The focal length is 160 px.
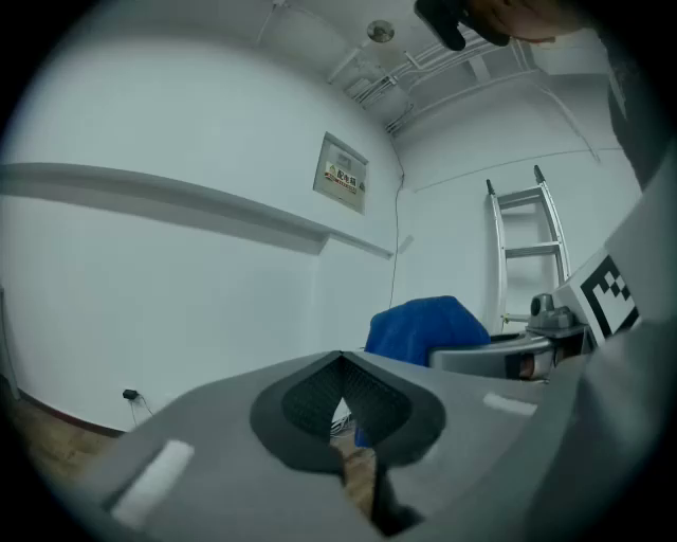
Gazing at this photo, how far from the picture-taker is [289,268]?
97.6cm

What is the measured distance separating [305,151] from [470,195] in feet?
4.317

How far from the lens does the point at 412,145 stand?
1513 mm

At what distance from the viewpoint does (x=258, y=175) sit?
2.377 ft

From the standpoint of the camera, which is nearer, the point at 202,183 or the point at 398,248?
the point at 202,183

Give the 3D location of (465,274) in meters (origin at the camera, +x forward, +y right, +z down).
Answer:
(1.003, 0.921, 0.030)

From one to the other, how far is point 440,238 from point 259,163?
1.392 metres

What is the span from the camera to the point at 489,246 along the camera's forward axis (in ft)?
2.954

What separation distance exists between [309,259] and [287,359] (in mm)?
671

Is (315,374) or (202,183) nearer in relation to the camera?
(315,374)

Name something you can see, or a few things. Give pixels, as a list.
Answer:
- cloth (423, 326)

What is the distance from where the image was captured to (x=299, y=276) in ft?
3.340

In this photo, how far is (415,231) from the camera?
4.505ft

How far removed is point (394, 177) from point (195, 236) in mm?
1814

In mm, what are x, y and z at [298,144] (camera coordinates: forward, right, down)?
(883, -280, -840)

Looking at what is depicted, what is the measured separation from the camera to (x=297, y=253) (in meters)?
1.020

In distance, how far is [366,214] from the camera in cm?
121.1

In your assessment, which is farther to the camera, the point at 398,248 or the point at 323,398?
the point at 398,248
